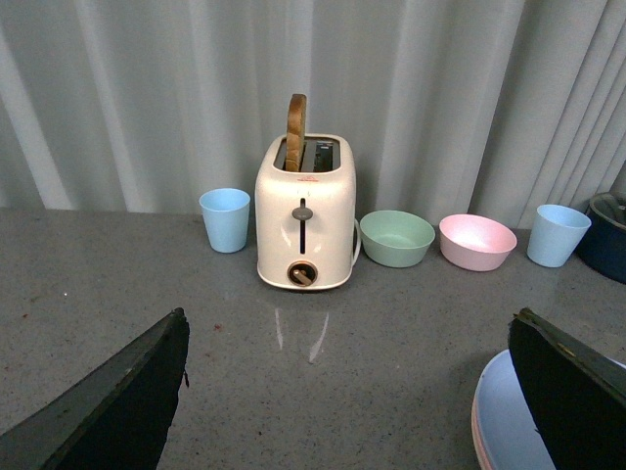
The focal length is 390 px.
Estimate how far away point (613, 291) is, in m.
0.58
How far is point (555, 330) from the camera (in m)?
0.09
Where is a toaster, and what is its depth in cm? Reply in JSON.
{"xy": [305, 206], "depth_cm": 46.0}
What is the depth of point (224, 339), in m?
0.47
